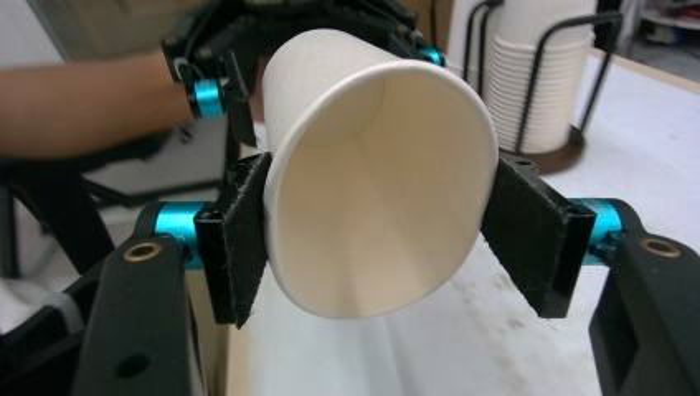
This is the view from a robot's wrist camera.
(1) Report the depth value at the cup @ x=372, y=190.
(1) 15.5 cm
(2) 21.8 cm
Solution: 1
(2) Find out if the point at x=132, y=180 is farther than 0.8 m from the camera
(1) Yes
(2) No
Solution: 1
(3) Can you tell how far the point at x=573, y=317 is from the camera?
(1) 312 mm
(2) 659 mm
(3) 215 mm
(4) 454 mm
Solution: 3
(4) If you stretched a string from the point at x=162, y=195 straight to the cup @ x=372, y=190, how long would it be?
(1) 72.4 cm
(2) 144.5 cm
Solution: 2
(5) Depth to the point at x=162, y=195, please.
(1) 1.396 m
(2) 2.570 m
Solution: 1
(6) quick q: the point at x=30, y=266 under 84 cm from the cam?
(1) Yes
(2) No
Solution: 2
